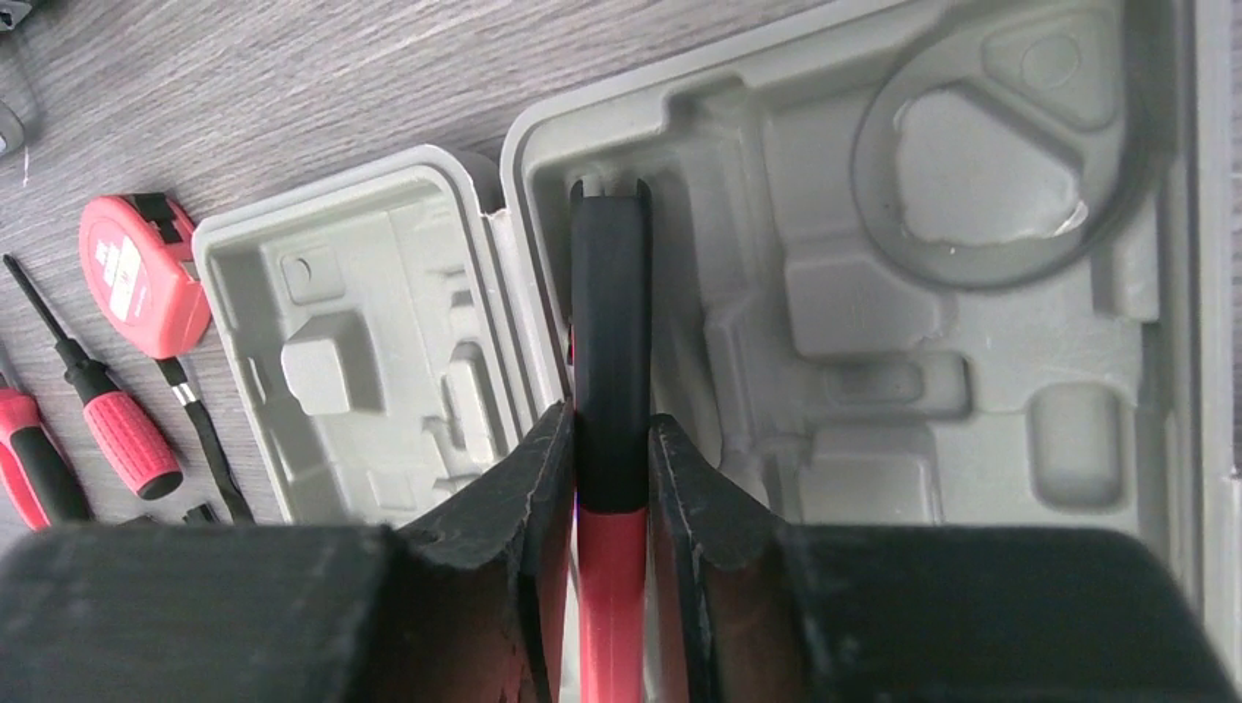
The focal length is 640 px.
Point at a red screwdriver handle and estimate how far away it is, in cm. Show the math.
Location: (131, 443)
Endpoints: (97, 397), (168, 492)
Span in pixels = sqrt((168 - 97)^2 + (492 - 397)^2) = 119 px
Real span: about 5.8 cm
Depth = focal length * real span / span in pixels = 640 * 5.8 / 119 = 31.2 cm
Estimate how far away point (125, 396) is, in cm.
30.4
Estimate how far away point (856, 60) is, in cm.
12.0
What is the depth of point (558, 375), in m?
0.15
